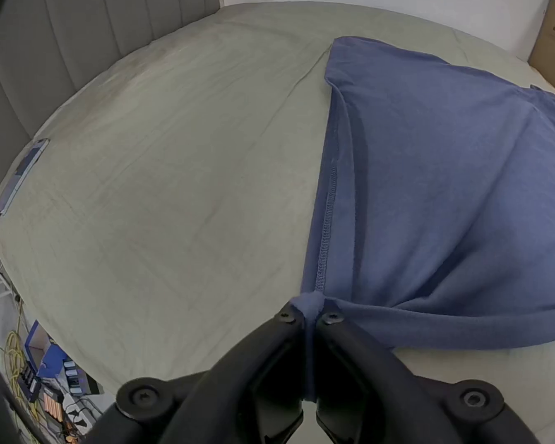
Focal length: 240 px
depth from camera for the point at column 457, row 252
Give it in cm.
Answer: Approx. 12.5 centimetres.
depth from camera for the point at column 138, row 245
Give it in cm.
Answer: Approx. 15.4 centimetres.
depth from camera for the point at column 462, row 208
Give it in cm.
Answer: Approx. 13.8 centimetres.
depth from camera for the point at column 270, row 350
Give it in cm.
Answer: Approx. 7.3 centimetres.
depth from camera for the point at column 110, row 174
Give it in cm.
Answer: Approx. 19.7 centimetres.
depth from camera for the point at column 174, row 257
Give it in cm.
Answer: Approx. 14.7 centimetres.
